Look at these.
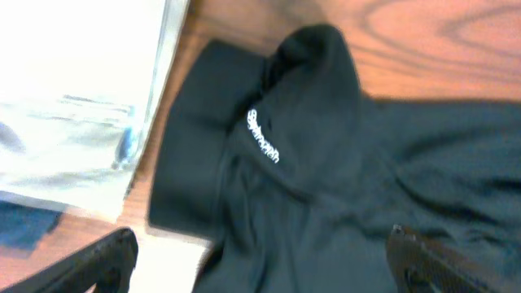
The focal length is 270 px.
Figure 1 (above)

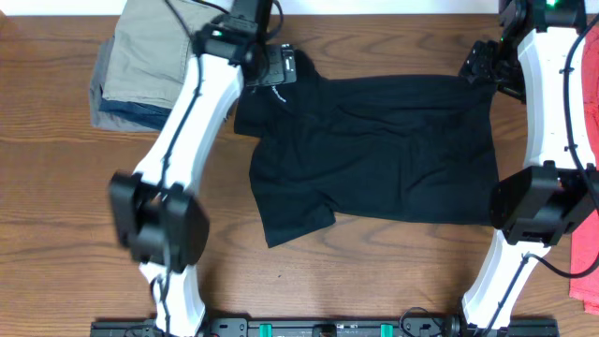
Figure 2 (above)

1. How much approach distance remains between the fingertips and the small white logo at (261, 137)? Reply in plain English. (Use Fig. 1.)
16.5 cm more.
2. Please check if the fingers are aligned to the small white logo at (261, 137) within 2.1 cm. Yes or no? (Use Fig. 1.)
no
